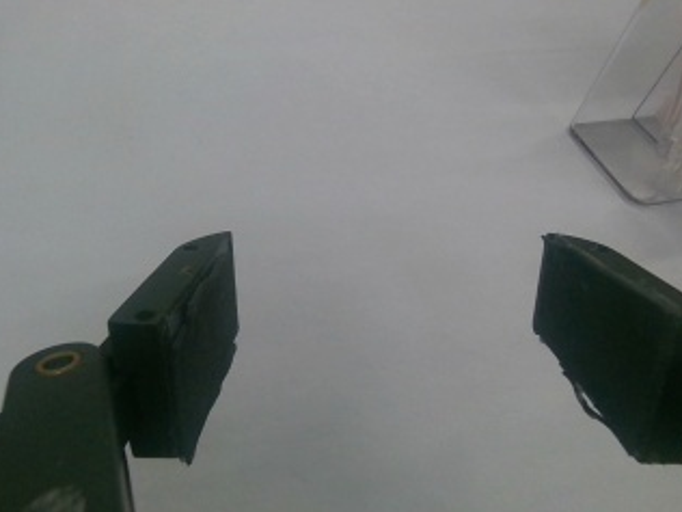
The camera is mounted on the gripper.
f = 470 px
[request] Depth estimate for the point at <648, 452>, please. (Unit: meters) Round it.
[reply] About 0.07 m.
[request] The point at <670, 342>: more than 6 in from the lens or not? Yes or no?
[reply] No.
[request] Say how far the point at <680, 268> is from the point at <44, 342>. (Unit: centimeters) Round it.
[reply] About 23 cm.
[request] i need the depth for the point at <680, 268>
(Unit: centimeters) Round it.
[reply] About 19 cm.
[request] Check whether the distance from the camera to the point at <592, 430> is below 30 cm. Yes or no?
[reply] Yes.
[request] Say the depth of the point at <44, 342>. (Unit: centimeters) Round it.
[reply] About 14 cm.
